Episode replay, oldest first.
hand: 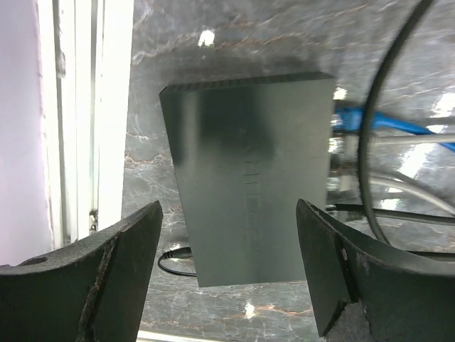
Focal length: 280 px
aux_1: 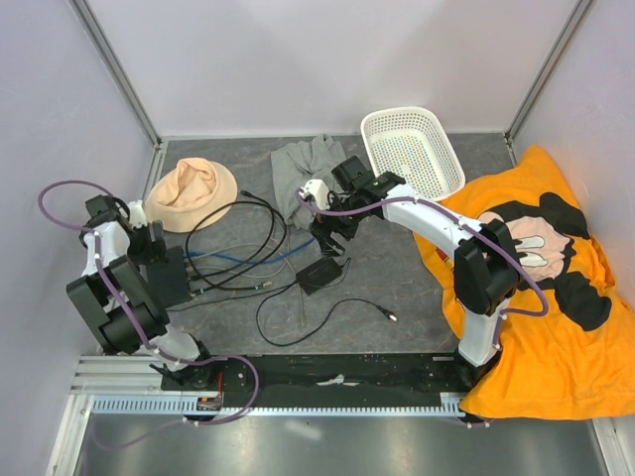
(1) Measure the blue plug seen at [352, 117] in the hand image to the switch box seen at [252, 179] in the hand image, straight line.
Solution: 3.1 inches
